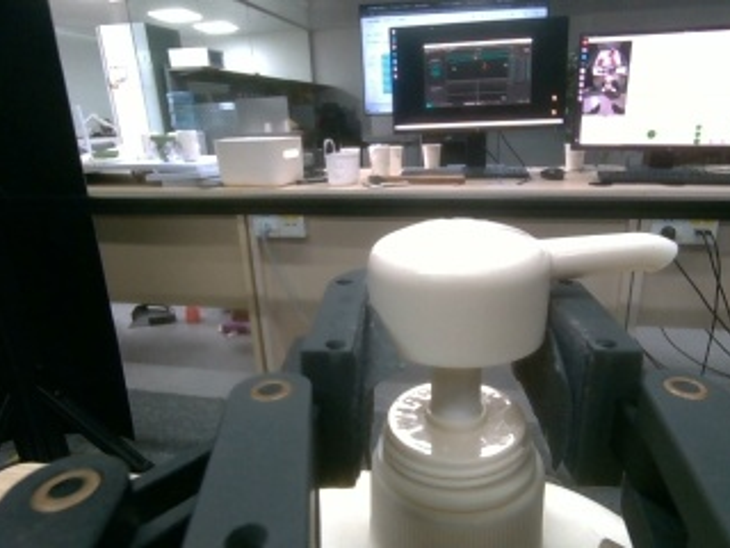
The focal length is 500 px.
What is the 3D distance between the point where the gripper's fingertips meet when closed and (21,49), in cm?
132.7

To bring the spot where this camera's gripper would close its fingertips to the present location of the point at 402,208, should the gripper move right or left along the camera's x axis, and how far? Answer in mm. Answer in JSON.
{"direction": "right", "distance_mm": 67}

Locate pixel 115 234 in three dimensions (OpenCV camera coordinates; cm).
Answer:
(-83.7, -13.5, 174.2)

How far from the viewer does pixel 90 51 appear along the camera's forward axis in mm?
3949

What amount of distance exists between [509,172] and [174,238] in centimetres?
114.3

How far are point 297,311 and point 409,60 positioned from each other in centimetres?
96.2

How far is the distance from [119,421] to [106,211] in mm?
607

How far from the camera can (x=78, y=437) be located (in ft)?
4.671

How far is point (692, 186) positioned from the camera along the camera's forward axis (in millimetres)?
1259

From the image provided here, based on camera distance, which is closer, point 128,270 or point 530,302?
point 530,302

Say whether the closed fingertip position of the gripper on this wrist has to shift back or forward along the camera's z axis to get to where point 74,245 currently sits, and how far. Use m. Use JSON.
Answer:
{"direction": "forward", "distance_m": 1.115}

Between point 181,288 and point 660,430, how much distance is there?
1.814 metres

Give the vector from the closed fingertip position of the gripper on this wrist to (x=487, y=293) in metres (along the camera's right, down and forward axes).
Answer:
(0.000, -0.004, -0.039)

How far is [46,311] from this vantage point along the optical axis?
1.297 m

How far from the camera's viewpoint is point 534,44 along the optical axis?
63.35 inches

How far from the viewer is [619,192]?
37.92 inches

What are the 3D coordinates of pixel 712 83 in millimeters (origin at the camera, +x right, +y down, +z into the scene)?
(1053, -578, 1407)

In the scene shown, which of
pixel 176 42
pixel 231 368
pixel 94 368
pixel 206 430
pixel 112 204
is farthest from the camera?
pixel 176 42

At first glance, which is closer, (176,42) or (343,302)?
(343,302)

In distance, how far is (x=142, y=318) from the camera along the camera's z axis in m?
2.504

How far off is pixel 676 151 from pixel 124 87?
387.8 cm

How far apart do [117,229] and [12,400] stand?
2.095 ft

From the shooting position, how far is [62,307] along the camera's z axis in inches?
50.80

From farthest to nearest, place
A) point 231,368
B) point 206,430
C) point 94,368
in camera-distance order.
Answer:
point 231,368 → point 206,430 → point 94,368

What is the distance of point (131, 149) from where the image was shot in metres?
2.017

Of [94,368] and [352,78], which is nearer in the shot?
[94,368]

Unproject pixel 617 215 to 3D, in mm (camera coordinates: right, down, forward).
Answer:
(506, -117, 953)
